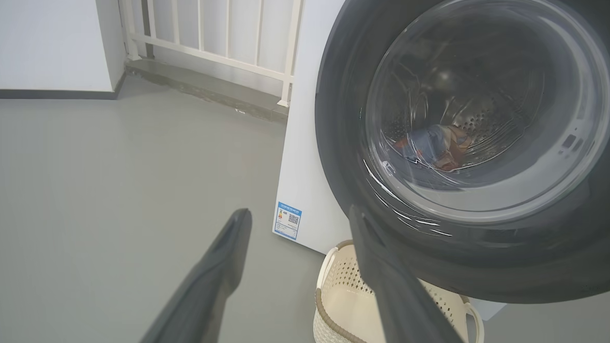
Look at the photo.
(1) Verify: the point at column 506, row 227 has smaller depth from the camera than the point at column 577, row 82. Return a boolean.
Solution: False
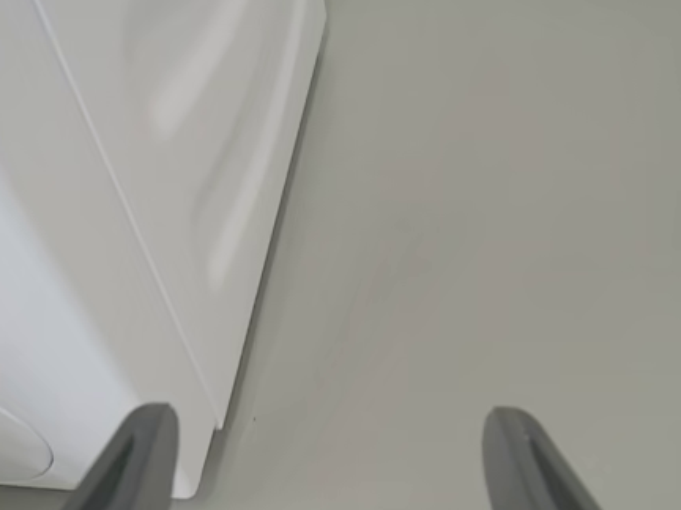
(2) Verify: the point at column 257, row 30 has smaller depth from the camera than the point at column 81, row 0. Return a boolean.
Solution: False
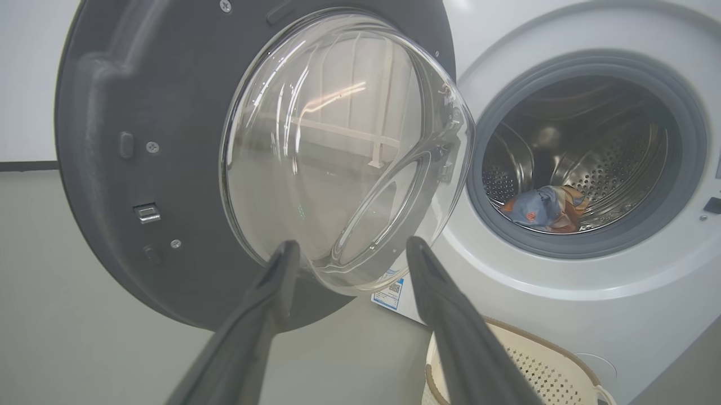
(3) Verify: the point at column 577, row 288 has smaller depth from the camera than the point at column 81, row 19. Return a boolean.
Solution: False
